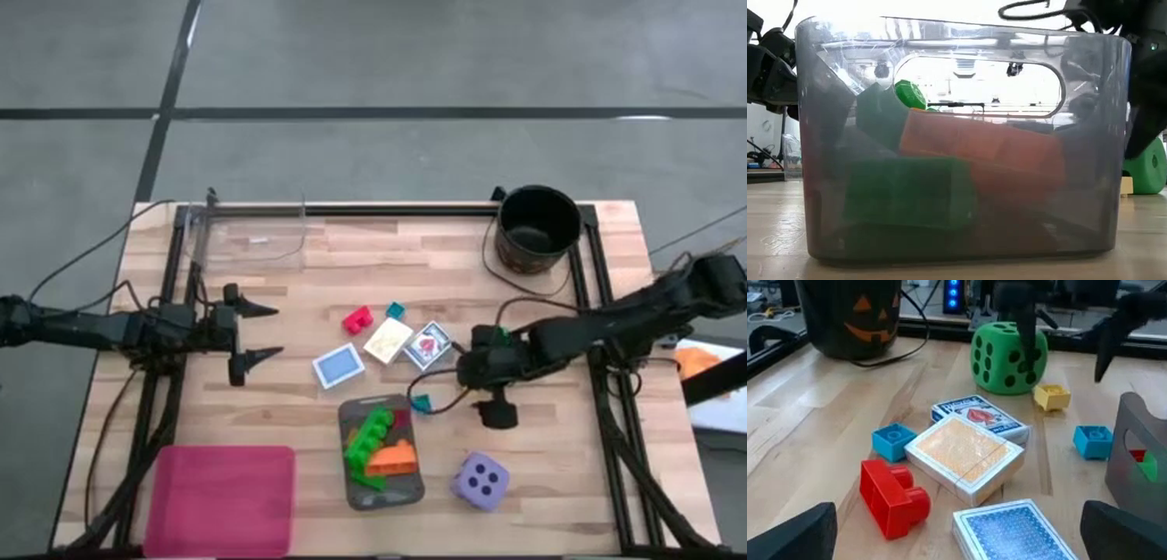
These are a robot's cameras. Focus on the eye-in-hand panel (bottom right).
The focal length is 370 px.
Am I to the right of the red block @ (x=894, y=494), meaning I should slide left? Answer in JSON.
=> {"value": true}
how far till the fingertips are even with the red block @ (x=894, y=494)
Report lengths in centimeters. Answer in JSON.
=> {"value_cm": 15.4}
